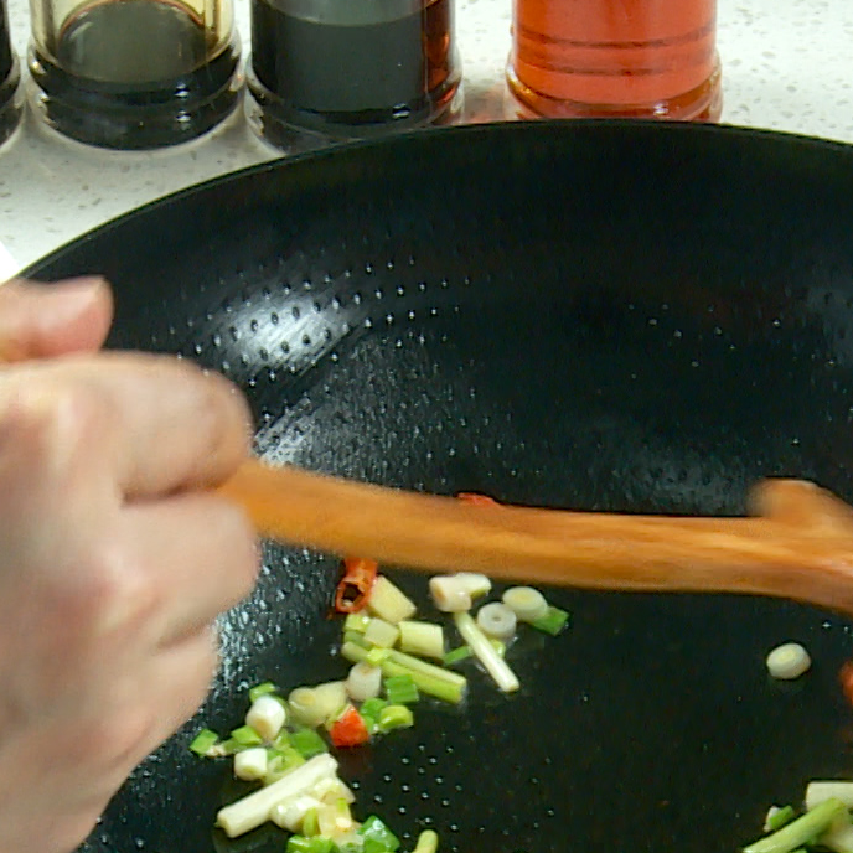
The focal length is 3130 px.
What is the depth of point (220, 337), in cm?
76.6
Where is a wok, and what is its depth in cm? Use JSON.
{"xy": [670, 703], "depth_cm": 73.5}
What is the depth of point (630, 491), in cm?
78.8
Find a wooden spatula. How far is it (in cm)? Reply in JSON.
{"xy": [644, 558], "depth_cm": 72.2}
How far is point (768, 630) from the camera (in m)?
0.753
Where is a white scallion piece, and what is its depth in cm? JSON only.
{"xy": [275, 796], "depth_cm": 70.1}
